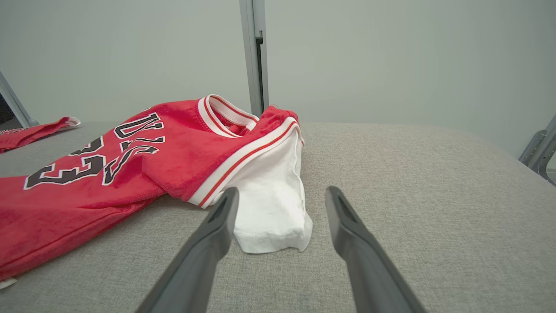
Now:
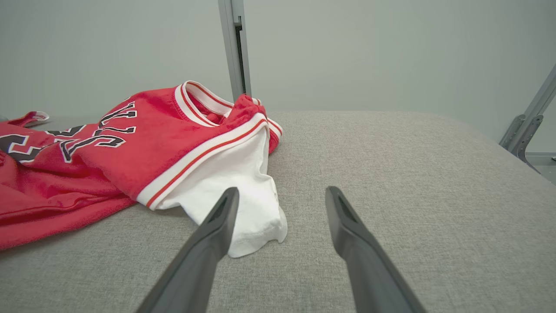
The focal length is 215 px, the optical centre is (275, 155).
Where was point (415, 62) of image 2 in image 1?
[433, 76]
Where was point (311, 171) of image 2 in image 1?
[332, 183]
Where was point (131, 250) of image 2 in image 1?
[163, 253]
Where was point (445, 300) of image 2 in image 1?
out of view
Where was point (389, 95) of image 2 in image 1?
[406, 108]
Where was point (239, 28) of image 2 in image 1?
[260, 41]
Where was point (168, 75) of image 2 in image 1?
[186, 88]
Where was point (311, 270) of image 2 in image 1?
[336, 281]
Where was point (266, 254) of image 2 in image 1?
[291, 264]
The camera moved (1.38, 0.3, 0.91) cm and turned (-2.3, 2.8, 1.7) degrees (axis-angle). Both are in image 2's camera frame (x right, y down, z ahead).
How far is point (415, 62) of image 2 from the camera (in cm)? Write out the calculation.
In image 1: (433, 76)
Lens distortion: small
Without the rotation = (433, 76) rotated by (2.3, -2.8, -1.7) degrees = (417, 64)
Parallax in x = 417 - 415 = 2 px, too small to triangulate
Depth ≈ 63.7 cm
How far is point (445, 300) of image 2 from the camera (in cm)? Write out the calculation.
In image 1: out of view, so can't triangulate
Depth ≈ 13.3 cm
